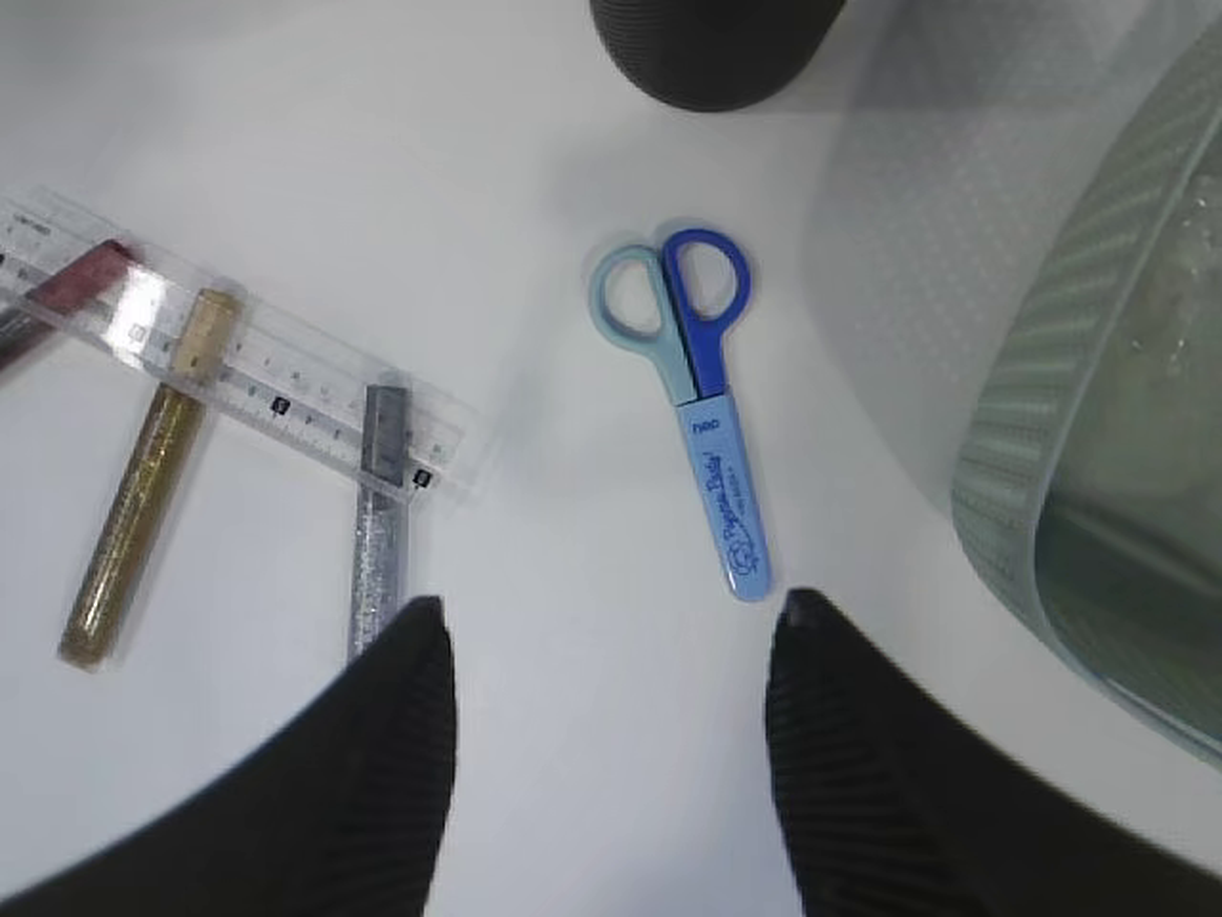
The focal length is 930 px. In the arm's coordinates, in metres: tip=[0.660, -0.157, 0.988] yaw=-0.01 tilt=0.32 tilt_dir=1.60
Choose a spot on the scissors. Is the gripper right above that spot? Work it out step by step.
Scissors: pixel (684, 348)
Going straight down, the gripper lands at: (601, 440)
Offset right in the picture ~ 0.028 m
Offset up in the picture ~ 0.030 m
Picture right, in the arm's axes = (cos(yaw), sin(yaw)) = (cos(-0.01), sin(-0.01)) = (1.000, -0.010)
Picture up, in the arm's axes = (-sin(yaw), cos(yaw)) = (0.010, 1.000)
Move = offset right * picture right + offset up * picture up = 0.028 * (1.000, -0.010) + 0.030 * (0.010, 1.000) = (0.028, 0.030) m
Goal = tip + move = (0.660, -0.157) + (0.028, 0.030) = (0.688, -0.127) m
Distance to move = sqrt(0.028**2 + 0.030**2) = 0.041 m
Lined up (within 0.02 m)? 0.041 >= 0.02, so no
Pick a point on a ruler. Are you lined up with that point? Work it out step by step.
Ruler: pixel (294, 383)
Going straight down, the gripper lands at: (601, 440)
Offset right in the picture ~ -0.098 m
Offset up in the picture ~ 0.019 m
Picture right, in the arm's axes = (cos(yaw), sin(yaw)) = (cos(-0.01), sin(-0.01)) = (1.000, -0.010)
Picture up, in the arm's axes = (-sin(yaw), cos(yaw)) = (0.010, 1.000)
Move = offset right * picture right + offset up * picture up = -0.098 * (1.000, -0.010) + 0.019 * (0.010, 1.000) = (-0.098, 0.020) m
Goal = tip + move = (0.660, -0.157) + (-0.098, 0.020) = (0.562, -0.137) m
Distance to move = sqrt((-0.098)**2 + 0.020**2) = 0.100 m
Lined up (within 0.02 m)? 0.100 >= 0.02, so no
